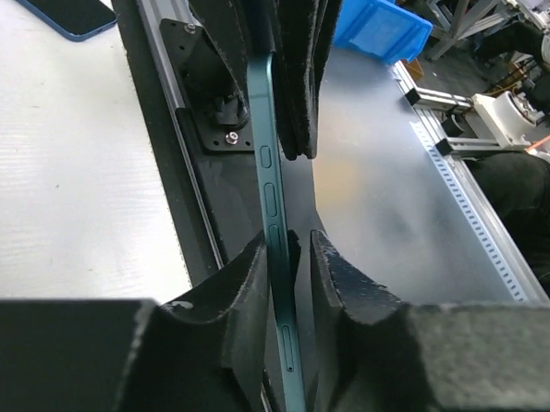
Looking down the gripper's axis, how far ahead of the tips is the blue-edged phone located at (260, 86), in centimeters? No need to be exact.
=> 2
